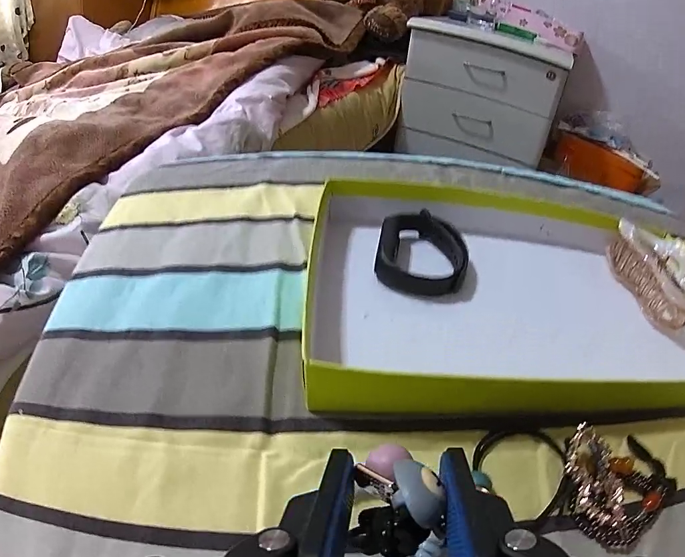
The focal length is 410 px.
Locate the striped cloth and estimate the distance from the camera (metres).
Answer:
(147,444), 0.158 metres

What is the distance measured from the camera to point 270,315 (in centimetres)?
21.6

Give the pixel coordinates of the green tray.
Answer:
(522,393)

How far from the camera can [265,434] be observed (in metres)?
0.165

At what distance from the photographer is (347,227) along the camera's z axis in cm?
27.5

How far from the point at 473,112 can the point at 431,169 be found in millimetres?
715

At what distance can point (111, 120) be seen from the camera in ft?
2.019

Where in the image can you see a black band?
[421, 256]

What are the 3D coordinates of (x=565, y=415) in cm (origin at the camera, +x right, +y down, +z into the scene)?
(10.9, 6.4, 17.2)

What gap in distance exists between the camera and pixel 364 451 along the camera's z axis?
0.525 feet

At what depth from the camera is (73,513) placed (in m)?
0.130

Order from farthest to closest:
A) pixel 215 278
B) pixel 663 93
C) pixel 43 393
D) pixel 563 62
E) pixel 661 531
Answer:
pixel 663 93 > pixel 563 62 > pixel 215 278 > pixel 43 393 > pixel 661 531

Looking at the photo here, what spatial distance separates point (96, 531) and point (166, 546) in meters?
0.035

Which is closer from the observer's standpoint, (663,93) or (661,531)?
(661,531)

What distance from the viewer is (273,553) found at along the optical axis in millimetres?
65

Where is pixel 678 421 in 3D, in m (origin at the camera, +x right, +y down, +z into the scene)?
(0.194, 0.074, 0.169)

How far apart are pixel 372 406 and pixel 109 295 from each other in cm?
17.6

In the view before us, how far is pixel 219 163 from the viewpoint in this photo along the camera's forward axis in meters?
0.355

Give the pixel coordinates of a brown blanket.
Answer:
(87,96)

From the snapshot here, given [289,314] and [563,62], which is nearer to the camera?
[289,314]

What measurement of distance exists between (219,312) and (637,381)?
0.216 m

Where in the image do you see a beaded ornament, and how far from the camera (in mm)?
(609, 497), 133 mm
